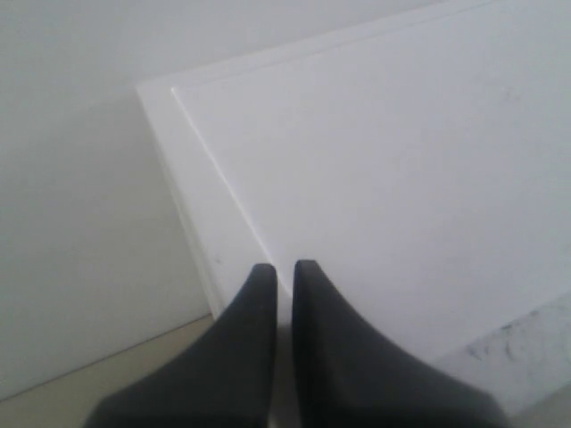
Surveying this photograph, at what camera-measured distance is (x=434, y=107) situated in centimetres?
23.1

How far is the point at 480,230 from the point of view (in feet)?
0.529

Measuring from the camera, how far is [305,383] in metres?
0.089

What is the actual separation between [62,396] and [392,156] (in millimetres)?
302

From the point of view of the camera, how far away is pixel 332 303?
9.2cm

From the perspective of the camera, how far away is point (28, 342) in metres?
0.312

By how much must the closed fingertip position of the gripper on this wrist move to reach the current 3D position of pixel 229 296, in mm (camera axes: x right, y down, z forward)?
(-19, 0, 18)

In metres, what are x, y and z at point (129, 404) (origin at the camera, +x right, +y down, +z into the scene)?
(-0.018, 0.025, 0.053)

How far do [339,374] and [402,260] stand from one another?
0.095 metres

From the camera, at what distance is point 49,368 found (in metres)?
0.330

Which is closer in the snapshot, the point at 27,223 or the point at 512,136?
the point at 512,136

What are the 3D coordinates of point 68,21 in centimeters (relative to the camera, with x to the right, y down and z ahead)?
(-11.4, -9.1, 23.5)

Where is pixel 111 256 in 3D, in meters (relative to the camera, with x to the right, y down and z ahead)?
(-0.120, 0.044, 0.310)

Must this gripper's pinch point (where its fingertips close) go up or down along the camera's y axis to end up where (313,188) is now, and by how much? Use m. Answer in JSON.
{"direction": "up", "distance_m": 0.034}

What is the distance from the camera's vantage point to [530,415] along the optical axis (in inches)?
4.13

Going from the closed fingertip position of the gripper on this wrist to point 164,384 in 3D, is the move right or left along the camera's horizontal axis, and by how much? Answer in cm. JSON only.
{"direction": "left", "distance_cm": 1.8}

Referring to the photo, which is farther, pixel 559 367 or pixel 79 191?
pixel 79 191

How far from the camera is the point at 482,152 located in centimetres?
19.8

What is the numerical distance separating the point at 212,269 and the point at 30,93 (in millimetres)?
171

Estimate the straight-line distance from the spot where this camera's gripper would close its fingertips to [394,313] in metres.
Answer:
0.037

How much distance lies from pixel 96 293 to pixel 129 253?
0.037m

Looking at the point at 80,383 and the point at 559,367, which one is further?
the point at 80,383

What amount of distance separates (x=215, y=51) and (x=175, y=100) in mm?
51

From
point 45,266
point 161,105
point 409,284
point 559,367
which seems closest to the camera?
point 559,367

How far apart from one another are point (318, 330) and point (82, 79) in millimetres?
229

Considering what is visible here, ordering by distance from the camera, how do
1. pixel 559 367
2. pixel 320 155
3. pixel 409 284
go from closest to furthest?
pixel 559 367 < pixel 409 284 < pixel 320 155

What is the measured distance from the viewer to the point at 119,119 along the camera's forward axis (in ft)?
0.896
